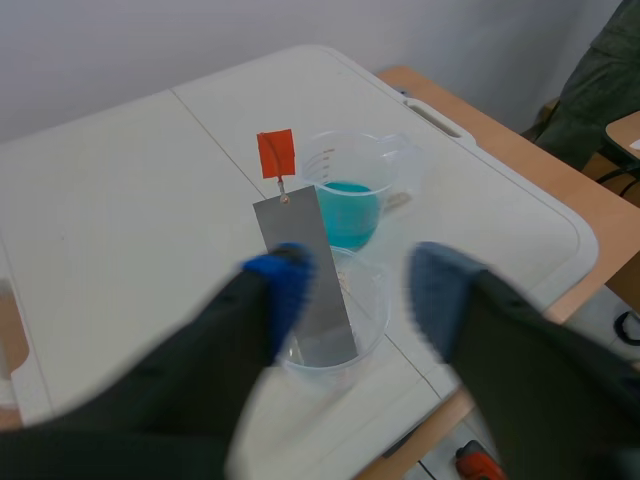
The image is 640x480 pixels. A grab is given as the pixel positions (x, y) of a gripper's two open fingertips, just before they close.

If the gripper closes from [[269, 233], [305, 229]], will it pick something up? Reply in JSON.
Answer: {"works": false, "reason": "blocked"}

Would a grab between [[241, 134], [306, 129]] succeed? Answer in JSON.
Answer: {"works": false, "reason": "misses"}

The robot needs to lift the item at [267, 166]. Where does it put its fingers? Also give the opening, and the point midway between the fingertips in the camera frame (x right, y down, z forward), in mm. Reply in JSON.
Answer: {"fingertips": [[241, 165], [312, 161]], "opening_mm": 58, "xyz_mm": [-38, -71, 328]}

